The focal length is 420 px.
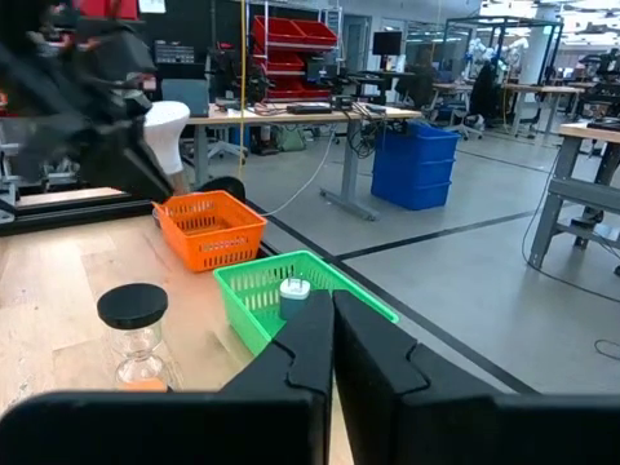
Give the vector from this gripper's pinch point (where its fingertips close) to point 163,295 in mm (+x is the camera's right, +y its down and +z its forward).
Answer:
(-111, 26, 186)

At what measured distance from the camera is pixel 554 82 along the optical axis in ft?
16.902

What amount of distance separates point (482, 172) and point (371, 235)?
2335 millimetres

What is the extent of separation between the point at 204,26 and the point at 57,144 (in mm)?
3624

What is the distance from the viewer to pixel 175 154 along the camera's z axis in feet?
2.107

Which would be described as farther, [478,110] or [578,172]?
[478,110]

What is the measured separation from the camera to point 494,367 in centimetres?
182.3

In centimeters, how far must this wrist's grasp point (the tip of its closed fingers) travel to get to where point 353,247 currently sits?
277.2

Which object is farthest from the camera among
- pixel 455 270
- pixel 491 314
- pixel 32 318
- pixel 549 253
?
pixel 549 253

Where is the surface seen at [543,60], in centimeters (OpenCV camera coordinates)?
(279.2, -207.6, 515.0)

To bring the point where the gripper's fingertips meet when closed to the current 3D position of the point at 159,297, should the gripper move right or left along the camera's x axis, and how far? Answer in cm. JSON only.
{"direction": "left", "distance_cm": 11.2}

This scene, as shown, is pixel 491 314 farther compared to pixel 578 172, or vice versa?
pixel 578 172

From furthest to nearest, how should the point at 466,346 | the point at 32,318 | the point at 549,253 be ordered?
1. the point at 549,253
2. the point at 466,346
3. the point at 32,318

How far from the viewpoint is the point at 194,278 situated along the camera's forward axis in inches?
20.70

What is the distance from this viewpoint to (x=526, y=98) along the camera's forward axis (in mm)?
5700

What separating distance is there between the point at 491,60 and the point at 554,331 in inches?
167.68

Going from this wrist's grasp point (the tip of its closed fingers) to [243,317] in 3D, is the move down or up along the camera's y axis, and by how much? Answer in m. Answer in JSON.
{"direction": "down", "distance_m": 0.058}

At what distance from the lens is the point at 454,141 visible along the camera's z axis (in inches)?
140.71

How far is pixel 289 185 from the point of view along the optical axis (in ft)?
13.299

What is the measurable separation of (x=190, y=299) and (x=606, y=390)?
75.31 inches

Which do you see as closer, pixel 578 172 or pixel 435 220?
pixel 578 172

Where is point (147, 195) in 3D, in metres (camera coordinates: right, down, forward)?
(-0.150, -0.034, 0.377)

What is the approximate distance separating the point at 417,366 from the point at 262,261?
38.7 centimetres

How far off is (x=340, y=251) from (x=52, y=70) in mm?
2506

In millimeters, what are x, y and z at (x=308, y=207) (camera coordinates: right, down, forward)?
(-26, -214, 3565)

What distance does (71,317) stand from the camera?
43.4cm

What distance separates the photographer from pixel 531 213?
3679 millimetres
